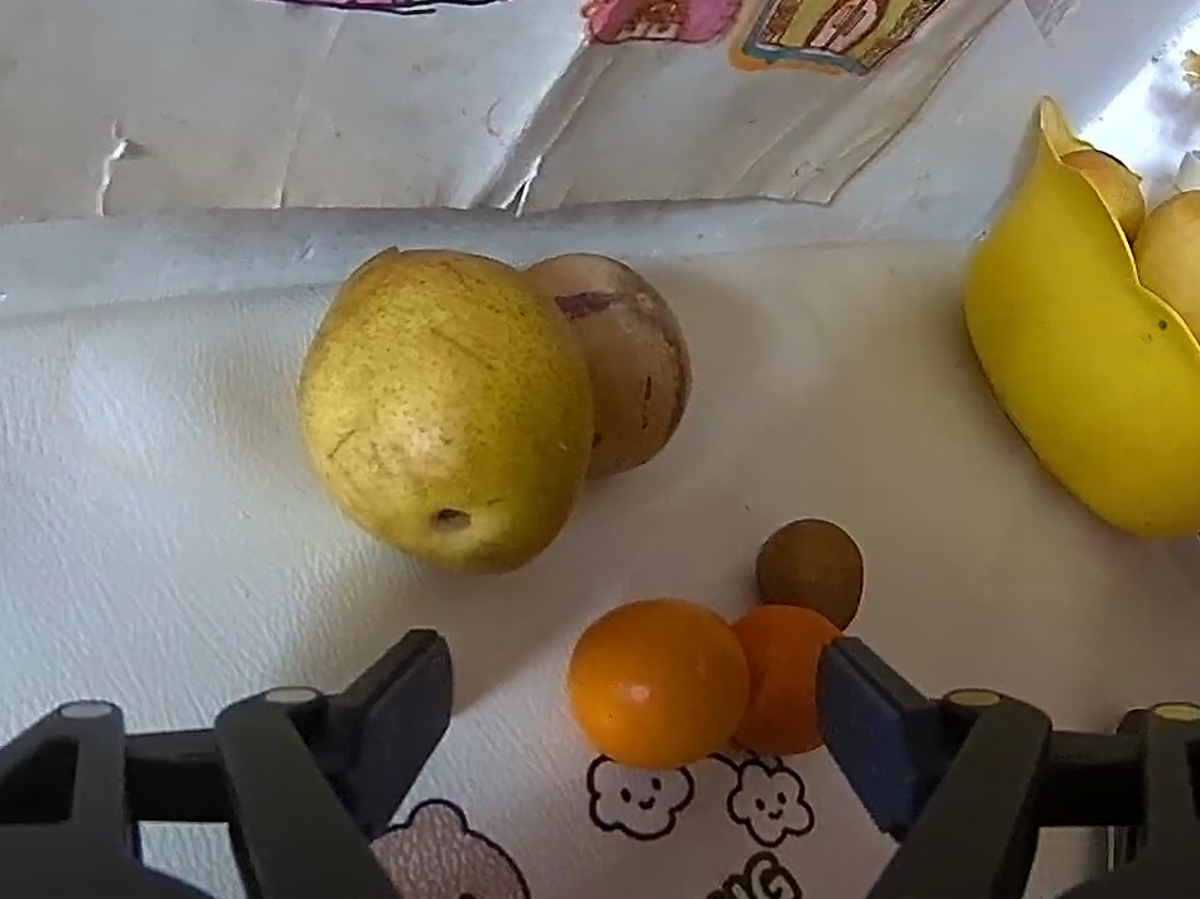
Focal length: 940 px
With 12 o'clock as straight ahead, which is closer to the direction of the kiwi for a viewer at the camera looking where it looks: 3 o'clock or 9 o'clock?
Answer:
3 o'clock
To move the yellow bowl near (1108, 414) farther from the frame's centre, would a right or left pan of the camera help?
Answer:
left
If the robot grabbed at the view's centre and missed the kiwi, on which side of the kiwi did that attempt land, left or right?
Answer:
left
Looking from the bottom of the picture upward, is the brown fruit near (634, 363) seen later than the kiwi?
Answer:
yes
